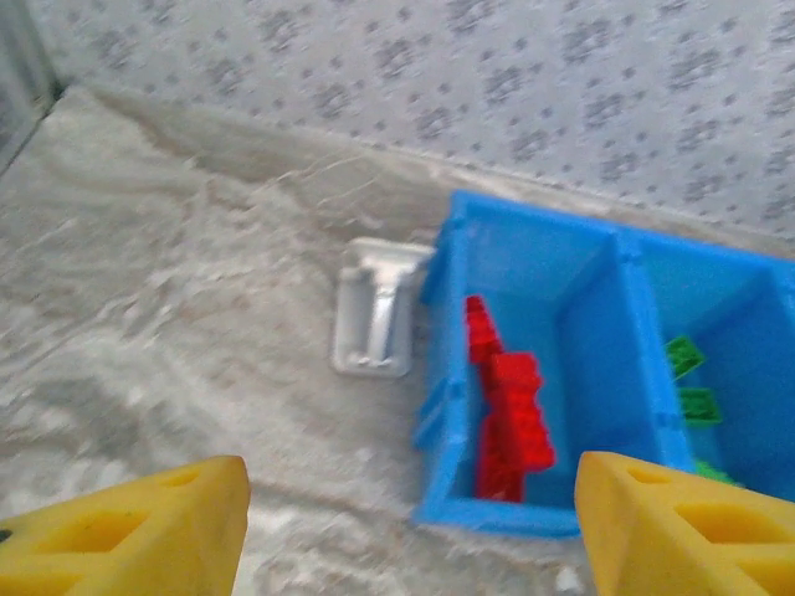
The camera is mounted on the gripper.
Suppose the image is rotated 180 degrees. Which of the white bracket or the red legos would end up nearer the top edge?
The red legos
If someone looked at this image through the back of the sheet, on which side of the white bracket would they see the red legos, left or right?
Left
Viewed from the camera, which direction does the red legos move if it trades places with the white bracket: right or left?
Left
